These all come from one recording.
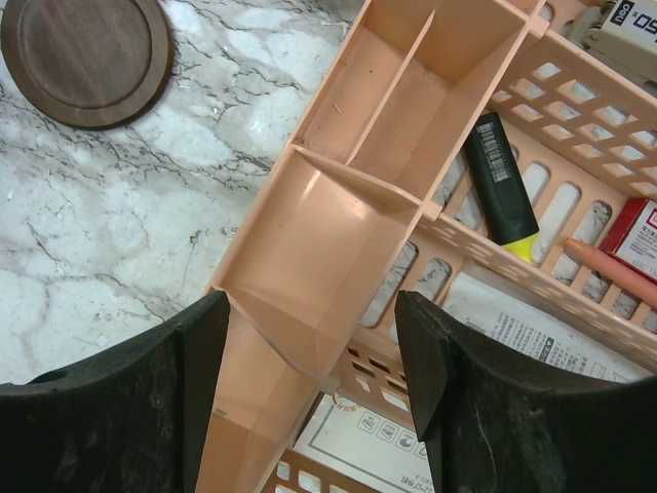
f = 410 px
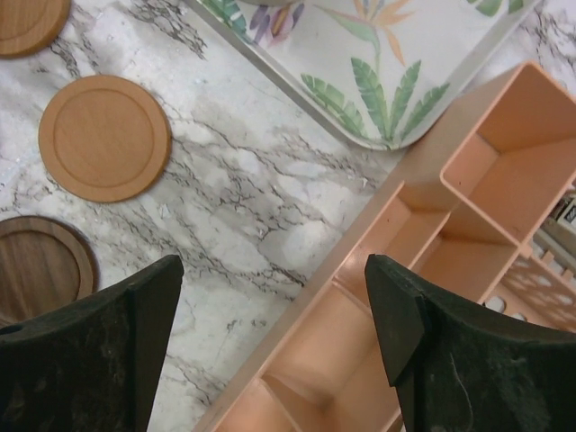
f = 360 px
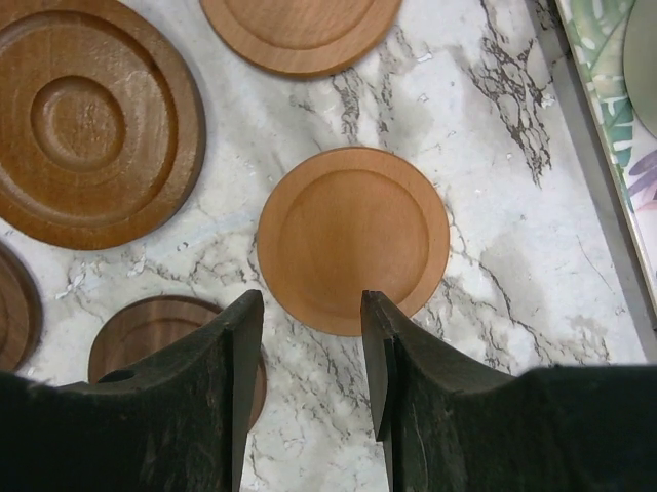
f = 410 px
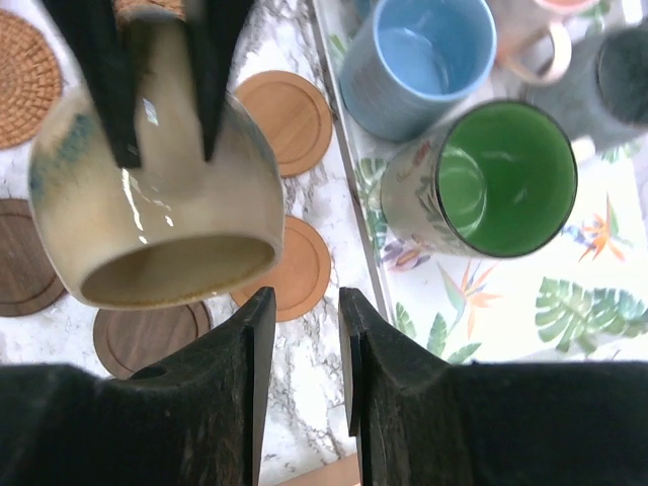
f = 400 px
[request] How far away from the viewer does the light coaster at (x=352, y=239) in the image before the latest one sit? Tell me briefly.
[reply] Close to 188 mm.
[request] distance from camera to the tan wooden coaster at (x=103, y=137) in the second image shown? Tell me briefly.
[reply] That's 249 mm.
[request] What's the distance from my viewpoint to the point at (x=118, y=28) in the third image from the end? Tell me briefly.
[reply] I'd say 253 mm.
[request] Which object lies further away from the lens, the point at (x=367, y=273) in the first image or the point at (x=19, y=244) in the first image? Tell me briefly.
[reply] The point at (x=19, y=244) in the first image, by depth.
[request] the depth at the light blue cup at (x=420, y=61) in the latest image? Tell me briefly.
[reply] Roughly 348 mm from the viewpoint.
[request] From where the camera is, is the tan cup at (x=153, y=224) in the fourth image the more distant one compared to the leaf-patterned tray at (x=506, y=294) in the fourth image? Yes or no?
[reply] No
